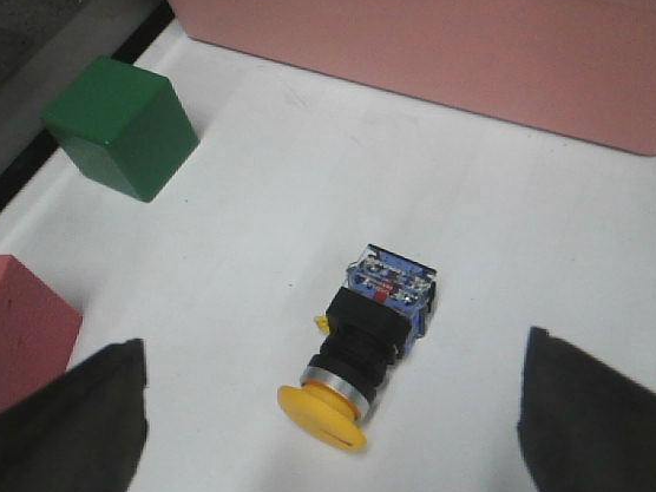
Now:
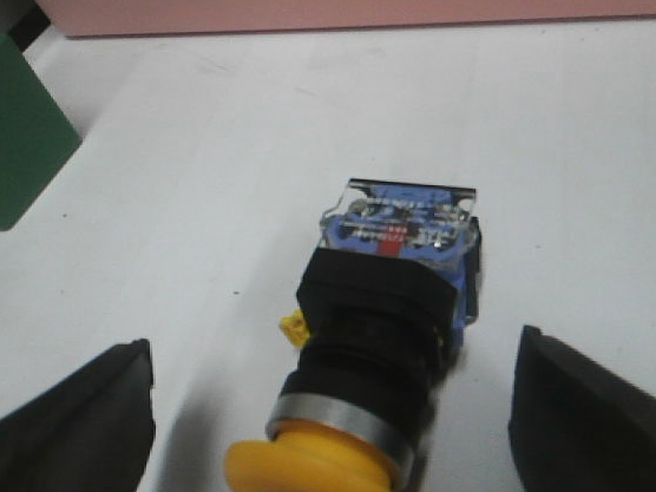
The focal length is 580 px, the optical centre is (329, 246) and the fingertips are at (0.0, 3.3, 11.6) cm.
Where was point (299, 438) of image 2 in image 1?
[314, 389]
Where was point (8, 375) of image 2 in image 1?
[151, 306]
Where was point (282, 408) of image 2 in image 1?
[308, 372]
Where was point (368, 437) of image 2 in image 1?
[347, 395]
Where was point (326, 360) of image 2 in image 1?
[333, 354]
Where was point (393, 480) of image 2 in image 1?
[356, 416]
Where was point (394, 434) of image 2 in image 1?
[360, 396]
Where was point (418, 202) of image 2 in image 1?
[402, 271]
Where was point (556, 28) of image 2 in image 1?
[538, 136]
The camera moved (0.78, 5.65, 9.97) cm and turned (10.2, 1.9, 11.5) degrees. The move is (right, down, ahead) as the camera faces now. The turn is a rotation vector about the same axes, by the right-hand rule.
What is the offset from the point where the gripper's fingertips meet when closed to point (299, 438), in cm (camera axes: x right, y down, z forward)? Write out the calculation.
In image 1: (314, 389)
Lens distortion: small
Corrected for the turn = (314, 389) rotated by (-10.2, -1.9, -11.5) degrees = (335, 506)
Parallax in y = 506 - 438 = 68 px
Pixels from centre = 506 - 246 = 260 px
Depth = (focal length * move down - pixels from centre * move ahead) / parallax = (580 * 5.65 - 260 * 9.97) / 68 = (3277 - 2592.2) / 68 = 684.8 / 68 = 10.1 cm
Right of the camera = (x - centre x) * depth / focal length = (299 - 329) * 10.1 / 580 = -0.5 cm
Down from the camera = (y - centre y) * depth / focal length = (438 - 246) * 10.1 / 580 = 3.3 cm
From the fingertips = (right, down, depth) - fingertips = (-0.5, 3.3, 10.1) - (0.0, 3.3, 11.6) = (-0.5, 0.0, -1.5) cm
Would the fingertips close on that exact spot? yes
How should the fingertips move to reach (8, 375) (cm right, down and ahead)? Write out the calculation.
In image 1: (151, 306)
Lens distortion: small
Corrected for the turn = (151, 306) rotated by (-10.2, -1.9, -11.5) degrees = (149, 453)
Parallax in x = 149 - 8 = 141 px
Pixels from centre = 149 - 329 = -180 px
Depth = (focal length * move right - pixels from centre * move ahead) / parallax = (580 * 0.78 - (-180) * 9.97) / 141 = (452.4 - (-1794.6)) / 141 = 2247 / 141 = 15.9 cm
Right of the camera = (x - centre x) * depth / focal length = (8 - 329) * 15.9 / 580 = -8.8 cm
Down from the camera = (y - centre y) * depth / focal length = (375 - 246) * 15.9 / 580 = 3.5 cm
From the fingertips = (right, down, depth) - fingertips = (-8.8, 3.5, 15.9) - (0.0, 3.3, 11.6) = (-8.8, 0.2, 4.3) cm
Would the fingertips close on that exact spot? no
